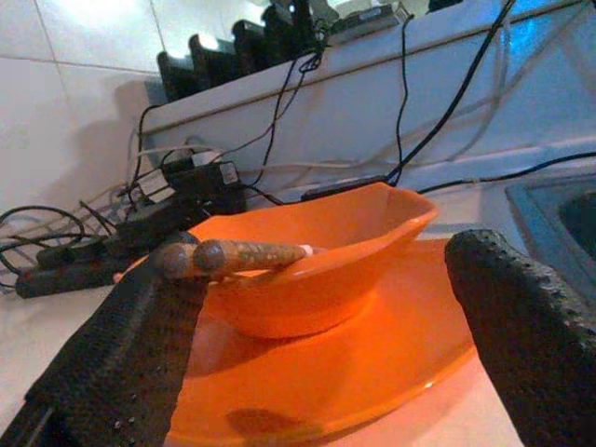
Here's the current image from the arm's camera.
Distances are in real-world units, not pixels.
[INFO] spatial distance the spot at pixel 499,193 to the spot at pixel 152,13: 80 cm
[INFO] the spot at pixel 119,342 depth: 6 cm
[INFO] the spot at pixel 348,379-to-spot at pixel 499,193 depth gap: 27 cm
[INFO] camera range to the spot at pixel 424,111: 51 cm
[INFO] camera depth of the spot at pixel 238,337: 23 cm
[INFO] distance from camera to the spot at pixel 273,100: 61 cm
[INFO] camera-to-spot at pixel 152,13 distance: 81 cm
